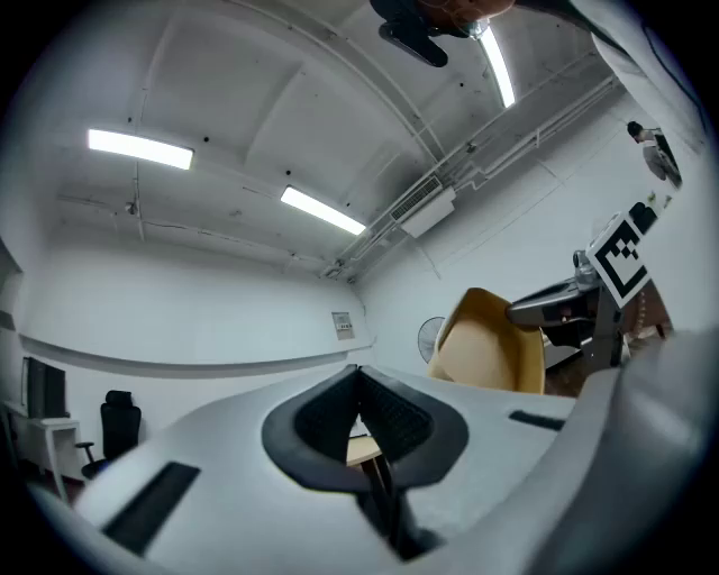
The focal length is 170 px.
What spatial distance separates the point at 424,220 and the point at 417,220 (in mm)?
138

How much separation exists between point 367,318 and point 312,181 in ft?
9.289

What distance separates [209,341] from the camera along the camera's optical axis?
1.541 metres

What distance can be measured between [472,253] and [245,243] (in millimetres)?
3502

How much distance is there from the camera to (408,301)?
3.075m

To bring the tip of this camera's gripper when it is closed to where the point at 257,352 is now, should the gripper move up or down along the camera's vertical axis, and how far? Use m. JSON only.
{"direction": "down", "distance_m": 0.815}

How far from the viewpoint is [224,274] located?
204.7cm

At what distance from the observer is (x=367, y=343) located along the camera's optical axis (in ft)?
11.151

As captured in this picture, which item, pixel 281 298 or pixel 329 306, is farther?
pixel 329 306

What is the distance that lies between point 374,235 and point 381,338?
81.61 inches

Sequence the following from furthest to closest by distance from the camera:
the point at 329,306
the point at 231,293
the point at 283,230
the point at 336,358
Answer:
the point at 329,306
the point at 336,358
the point at 283,230
the point at 231,293

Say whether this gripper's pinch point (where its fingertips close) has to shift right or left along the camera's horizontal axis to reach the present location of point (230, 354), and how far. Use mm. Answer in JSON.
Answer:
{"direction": "left", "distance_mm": 1506}

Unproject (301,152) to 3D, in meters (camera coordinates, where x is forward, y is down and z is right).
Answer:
(1.666, -1.594, -0.658)

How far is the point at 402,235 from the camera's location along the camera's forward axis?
3.266 m

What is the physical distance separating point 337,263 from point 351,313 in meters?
1.162

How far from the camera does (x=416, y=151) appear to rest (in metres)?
1.973

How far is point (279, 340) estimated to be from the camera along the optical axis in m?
2.187

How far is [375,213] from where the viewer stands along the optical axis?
2.892 meters

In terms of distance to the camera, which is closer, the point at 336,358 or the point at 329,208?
the point at 329,208

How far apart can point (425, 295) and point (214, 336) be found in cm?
320.2

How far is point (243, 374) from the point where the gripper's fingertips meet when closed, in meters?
2.402

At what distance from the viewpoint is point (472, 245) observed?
2391mm

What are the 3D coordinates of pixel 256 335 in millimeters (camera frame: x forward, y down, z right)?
(2001, 674, -1324)

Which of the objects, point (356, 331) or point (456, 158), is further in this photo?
point (356, 331)

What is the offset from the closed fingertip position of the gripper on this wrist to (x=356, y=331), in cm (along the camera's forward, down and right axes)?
(323.5, 90.8, -0.6)

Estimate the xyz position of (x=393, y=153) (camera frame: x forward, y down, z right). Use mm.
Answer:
(1962, -1825, 515)

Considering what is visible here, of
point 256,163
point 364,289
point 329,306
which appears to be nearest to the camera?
point 256,163
